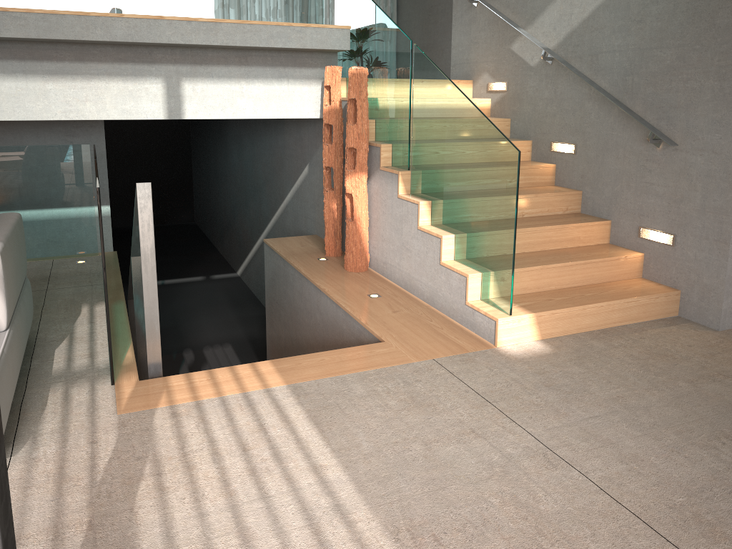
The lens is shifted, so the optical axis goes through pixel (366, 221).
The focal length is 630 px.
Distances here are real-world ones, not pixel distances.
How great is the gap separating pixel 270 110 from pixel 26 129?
2.62 meters

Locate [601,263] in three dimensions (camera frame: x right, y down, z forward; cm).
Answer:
(158, 28, 423)

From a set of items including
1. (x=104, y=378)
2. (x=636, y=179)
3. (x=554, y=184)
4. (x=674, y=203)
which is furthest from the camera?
(x=554, y=184)

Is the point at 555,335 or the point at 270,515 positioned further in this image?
the point at 555,335

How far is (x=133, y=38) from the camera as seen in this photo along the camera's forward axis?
182 inches

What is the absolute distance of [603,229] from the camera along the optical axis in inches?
181

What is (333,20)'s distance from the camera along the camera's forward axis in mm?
12827

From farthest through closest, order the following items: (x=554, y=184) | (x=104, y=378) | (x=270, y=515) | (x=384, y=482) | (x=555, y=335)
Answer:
(x=554, y=184), (x=555, y=335), (x=104, y=378), (x=384, y=482), (x=270, y=515)

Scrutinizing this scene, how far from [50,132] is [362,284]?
146 inches

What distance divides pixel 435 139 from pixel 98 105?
2.64 m

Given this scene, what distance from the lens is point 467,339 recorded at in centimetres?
372

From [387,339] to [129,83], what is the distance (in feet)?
9.60

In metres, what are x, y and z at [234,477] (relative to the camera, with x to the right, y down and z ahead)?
(-0.49, 0.96, 2.35)

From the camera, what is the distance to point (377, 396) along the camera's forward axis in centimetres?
300

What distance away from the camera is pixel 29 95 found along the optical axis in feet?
15.4

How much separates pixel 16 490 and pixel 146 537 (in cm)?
60

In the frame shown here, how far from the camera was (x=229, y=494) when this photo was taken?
2259 mm

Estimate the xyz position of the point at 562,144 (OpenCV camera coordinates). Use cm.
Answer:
(156, -62, 504)

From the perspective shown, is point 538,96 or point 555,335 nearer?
point 555,335

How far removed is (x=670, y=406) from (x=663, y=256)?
5.09ft

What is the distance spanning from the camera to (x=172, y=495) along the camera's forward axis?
7.39 ft

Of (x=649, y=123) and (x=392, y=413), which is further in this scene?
(x=649, y=123)

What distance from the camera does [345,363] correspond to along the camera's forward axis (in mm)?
3367
